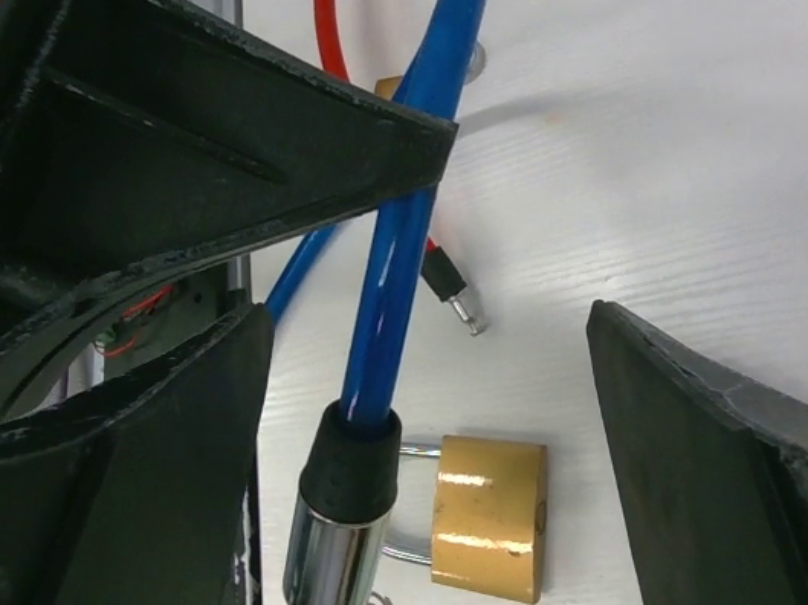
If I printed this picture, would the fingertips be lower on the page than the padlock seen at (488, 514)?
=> No.
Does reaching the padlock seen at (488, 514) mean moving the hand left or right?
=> Right!
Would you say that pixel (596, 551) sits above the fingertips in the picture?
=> No.
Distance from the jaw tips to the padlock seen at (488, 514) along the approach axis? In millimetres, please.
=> Around 11 millimetres to go.
